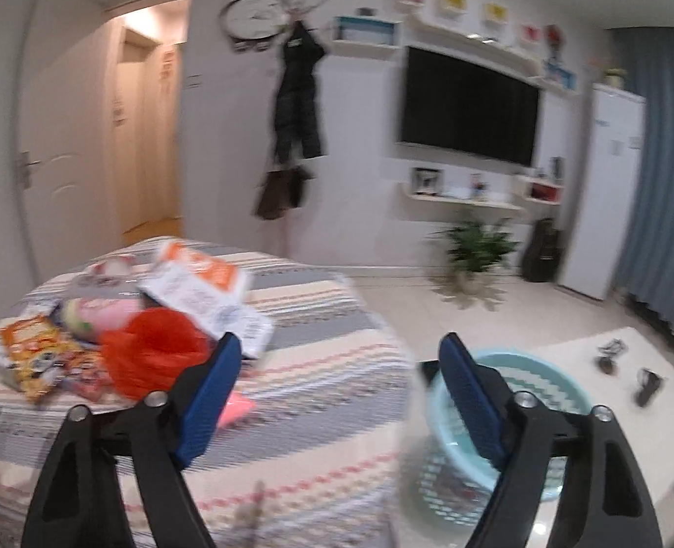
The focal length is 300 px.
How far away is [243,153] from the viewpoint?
165.6 centimetres

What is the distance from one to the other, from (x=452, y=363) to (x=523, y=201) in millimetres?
2396

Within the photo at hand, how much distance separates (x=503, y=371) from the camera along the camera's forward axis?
434 millimetres

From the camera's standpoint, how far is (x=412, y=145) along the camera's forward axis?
1.688 meters

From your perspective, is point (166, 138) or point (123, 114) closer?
point (123, 114)

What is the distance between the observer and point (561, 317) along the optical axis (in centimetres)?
166.5

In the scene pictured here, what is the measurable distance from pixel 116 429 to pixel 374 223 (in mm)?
1937

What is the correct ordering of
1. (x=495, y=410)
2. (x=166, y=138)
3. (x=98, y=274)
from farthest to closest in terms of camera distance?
(x=166, y=138) > (x=98, y=274) > (x=495, y=410)

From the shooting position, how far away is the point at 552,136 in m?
1.755

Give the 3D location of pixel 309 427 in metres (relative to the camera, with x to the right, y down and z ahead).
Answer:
(-0.024, 0.132, 0.237)

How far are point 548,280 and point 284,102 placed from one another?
7.954 ft

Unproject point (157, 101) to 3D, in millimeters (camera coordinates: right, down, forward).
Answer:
(-1972, -1842, 2467)

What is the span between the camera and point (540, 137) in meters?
1.756

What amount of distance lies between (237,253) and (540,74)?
2.353 m

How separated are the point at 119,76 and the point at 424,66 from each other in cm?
271.7

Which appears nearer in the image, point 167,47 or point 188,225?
point 188,225

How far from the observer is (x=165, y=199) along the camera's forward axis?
9.833ft

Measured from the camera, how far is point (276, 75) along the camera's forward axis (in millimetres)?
1465

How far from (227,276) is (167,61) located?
3.499 meters

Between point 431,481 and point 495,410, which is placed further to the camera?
point 431,481

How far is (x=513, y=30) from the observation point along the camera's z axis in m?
1.367

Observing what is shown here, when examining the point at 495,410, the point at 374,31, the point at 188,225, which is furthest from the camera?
the point at 188,225

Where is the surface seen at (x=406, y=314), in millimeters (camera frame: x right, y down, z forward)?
(397, 233, 1691)
